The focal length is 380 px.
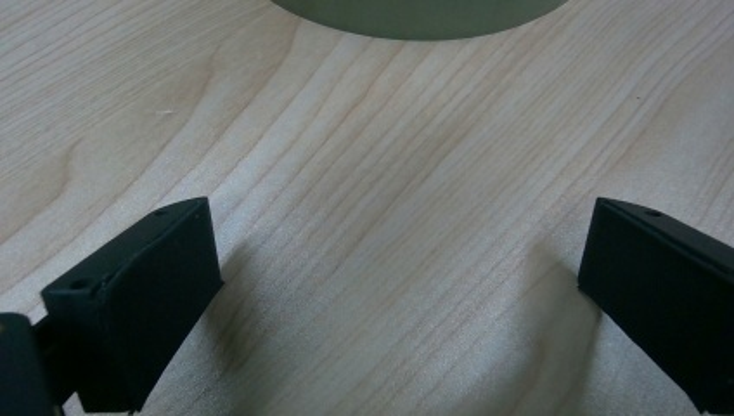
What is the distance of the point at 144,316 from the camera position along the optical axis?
0.06 meters

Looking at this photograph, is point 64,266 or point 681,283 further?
point 64,266

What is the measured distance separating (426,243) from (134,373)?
6.9 centimetres

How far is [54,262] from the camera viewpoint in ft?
0.32

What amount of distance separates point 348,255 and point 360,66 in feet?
0.21

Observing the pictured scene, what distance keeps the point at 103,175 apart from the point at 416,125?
0.09 meters

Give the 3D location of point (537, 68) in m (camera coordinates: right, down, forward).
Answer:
(0.058, -0.046, 0.125)

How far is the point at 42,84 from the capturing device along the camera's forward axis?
123 mm

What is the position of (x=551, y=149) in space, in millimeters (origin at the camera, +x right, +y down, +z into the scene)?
(56, -17, 111)

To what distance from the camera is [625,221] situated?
7.3 centimetres

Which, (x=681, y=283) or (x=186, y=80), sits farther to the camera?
(x=186, y=80)

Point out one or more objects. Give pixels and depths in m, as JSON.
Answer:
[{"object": "bucket", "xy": [416, 18], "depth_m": 0.126}]

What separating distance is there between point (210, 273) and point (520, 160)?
8.9 centimetres

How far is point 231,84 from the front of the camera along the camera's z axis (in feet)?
0.40

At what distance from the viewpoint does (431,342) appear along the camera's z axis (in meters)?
0.09

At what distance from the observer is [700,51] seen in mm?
127

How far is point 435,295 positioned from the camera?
0.309 feet

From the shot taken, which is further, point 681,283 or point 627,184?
point 627,184
